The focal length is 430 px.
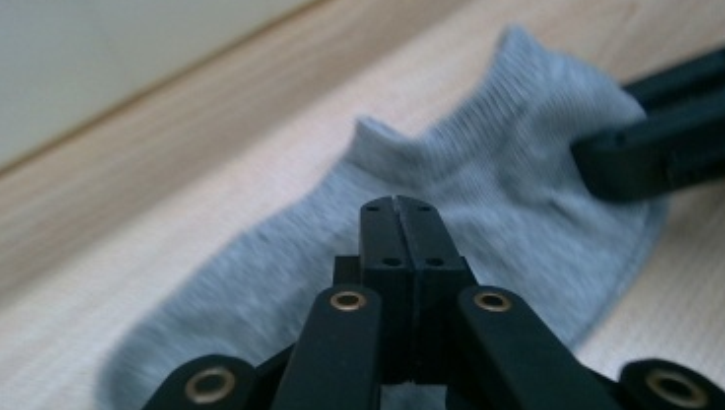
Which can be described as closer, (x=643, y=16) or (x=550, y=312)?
(x=550, y=312)

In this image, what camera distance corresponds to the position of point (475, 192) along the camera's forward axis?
10.5 centimetres

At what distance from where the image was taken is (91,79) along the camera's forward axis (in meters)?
0.128

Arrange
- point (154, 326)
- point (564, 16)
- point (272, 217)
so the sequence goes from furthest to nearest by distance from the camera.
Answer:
point (564, 16), point (272, 217), point (154, 326)

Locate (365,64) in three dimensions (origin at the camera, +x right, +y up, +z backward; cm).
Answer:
(0.1, 5.3, -16.3)

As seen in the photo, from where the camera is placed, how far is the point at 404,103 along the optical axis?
0.153m

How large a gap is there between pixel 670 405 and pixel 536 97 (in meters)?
0.065

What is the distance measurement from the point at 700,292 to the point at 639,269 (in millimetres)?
18

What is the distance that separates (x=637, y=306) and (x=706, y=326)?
1.9 centimetres

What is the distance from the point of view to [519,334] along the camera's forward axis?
59 millimetres

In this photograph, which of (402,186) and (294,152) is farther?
(294,152)

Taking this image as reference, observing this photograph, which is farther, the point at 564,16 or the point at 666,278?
the point at 564,16

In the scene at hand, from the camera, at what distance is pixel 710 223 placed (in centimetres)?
13.3

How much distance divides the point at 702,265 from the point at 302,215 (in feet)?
0.382

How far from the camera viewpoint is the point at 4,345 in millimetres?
106

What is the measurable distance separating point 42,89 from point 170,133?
0.036 m

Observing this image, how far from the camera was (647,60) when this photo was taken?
0.170 m

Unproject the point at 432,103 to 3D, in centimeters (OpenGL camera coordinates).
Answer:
(2.5, 3.6, -15.3)

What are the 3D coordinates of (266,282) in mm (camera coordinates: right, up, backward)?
(-22, -18, -99)

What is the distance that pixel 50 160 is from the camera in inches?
5.29

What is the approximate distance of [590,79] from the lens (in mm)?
98

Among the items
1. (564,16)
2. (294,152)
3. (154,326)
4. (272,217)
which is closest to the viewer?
(154,326)
